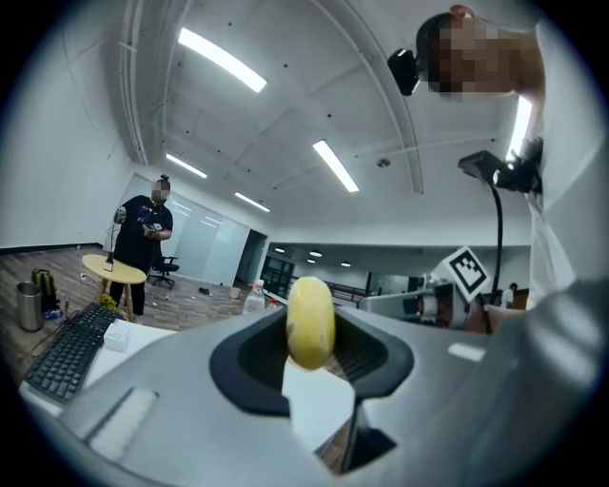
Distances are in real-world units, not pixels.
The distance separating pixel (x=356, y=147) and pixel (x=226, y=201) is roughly 14.7 ft.
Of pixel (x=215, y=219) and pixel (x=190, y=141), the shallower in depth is pixel (x=190, y=141).
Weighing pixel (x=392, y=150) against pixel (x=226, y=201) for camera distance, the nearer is pixel (x=392, y=150).
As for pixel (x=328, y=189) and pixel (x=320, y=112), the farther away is pixel (x=328, y=189).
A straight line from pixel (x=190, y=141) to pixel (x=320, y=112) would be 11.6 ft long.
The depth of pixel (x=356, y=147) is 8.2 ft.
